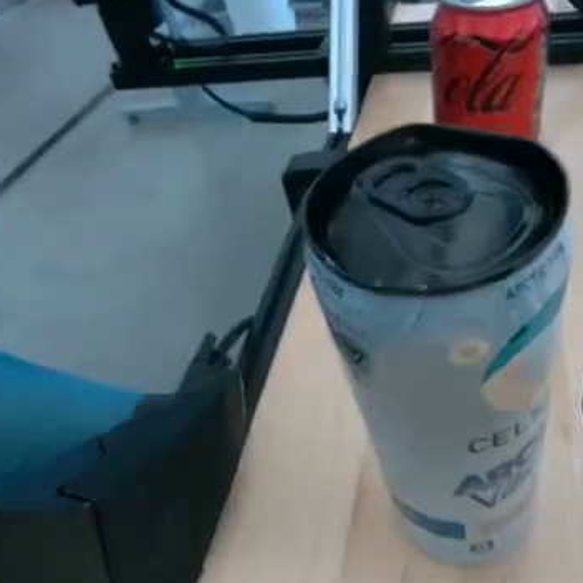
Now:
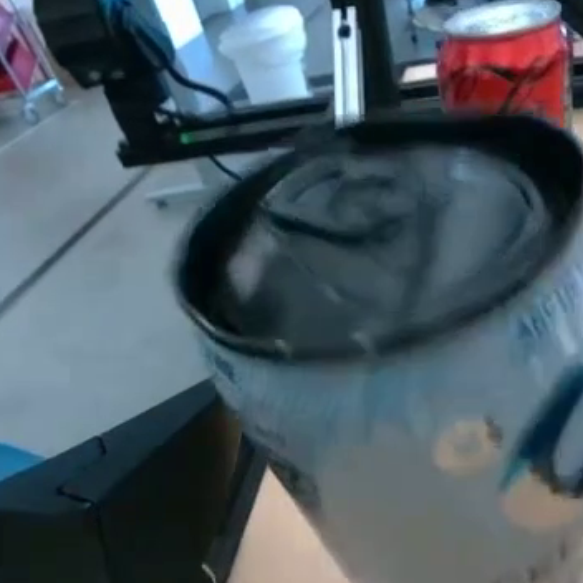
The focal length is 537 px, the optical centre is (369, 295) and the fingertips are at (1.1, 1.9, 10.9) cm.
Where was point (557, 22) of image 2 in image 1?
out of view
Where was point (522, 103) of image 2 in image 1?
[501, 71]
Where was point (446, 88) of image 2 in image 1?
[437, 50]
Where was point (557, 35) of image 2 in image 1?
[537, 11]
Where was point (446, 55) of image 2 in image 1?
[439, 20]
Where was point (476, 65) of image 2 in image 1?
[464, 33]
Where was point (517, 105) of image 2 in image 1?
[497, 72]
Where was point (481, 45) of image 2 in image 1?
[470, 15]
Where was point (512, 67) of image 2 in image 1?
[496, 38]
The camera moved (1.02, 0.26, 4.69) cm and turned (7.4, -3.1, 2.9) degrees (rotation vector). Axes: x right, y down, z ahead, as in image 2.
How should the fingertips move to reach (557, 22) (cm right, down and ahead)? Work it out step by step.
Match in image 1: out of view, so can't triangulate
Depth ~ 24.4 cm
Right of the camera ~ 8.6 cm
Down from the camera ~ -12.6 cm
Offset = (right, down, depth) - fingertips = (8.6, -12.6, 24.4) - (1.1, 1.9, 10.9) = (7.5, -14.5, 13.5) cm
Between the fingers? no
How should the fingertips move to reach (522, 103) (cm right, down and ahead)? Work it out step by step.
Match in image 1: (501, 71)
Lens distortion: small
Corrected for the turn = (501, 71) rotated by (-7.4, 3.1, -2.9) degrees = (516, 139)
Shift in y = 139 - 103 = 36 px
Pixels from centre = 139 - 295 = -156 px
Depth = (focal length * move down - pixels from centre * move ahead) / shift = (537 * 0.26 - (-156) * 4.69) / 36 = (139.62 - (-731.64)) / 36 = 871.26 / 36 = 24.2 cm
Right of the camera = (x - centre x) * depth / focal length = (522 - 369) * 24.2 / 537 = 6.9 cm
Down from the camera = (y - centre y) * depth / focal length = (103 - 295) * 24.2 / 537 = -8.7 cm
Offset = (right, down, depth) - fingertips = (6.9, -8.7, 24.2) - (1.1, 1.9, 10.9) = (5.8, -10.6, 13.3) cm
Between the fingers? no
